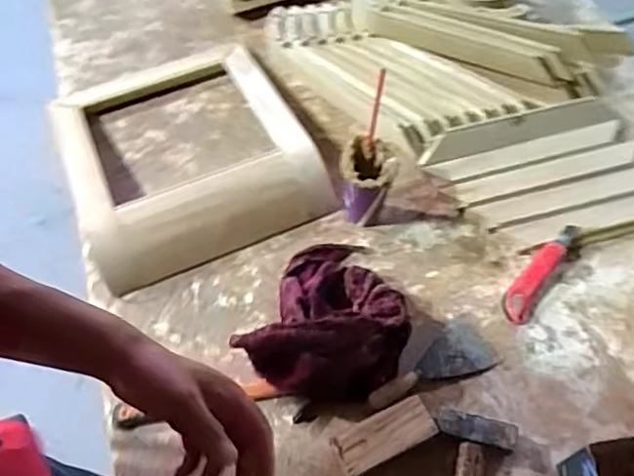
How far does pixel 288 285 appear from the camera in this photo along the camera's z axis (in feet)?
2.820

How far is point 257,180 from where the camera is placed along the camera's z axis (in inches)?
36.56

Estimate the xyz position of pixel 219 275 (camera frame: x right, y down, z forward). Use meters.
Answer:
(-0.145, 0.056, 0.916)

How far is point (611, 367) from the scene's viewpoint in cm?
86.8

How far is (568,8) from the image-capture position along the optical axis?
4.041 feet

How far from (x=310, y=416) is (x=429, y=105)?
552 millimetres

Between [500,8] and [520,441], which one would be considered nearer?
[520,441]

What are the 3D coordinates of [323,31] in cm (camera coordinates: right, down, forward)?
(1.1, -36.9, 110.0)

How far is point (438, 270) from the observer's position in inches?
37.36

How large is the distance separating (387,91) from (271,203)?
1.042 feet

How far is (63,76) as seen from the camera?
108.5 cm

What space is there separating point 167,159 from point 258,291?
11.02 inches

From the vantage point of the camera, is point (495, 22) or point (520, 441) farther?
point (495, 22)

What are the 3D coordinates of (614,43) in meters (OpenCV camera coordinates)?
(0.559, -0.366, 1.156)

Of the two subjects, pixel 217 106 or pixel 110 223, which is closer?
pixel 110 223

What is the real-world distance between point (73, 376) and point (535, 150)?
996 mm

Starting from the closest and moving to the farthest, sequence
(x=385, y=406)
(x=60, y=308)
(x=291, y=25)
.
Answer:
1. (x=60, y=308)
2. (x=385, y=406)
3. (x=291, y=25)

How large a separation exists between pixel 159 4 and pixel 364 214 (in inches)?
22.65

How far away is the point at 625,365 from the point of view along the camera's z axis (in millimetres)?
869

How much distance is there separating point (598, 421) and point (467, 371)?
7.13 inches

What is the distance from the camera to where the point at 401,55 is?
1.094 metres

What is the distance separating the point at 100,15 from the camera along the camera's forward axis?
1131mm

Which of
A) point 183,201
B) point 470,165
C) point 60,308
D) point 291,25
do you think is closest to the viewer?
point 60,308
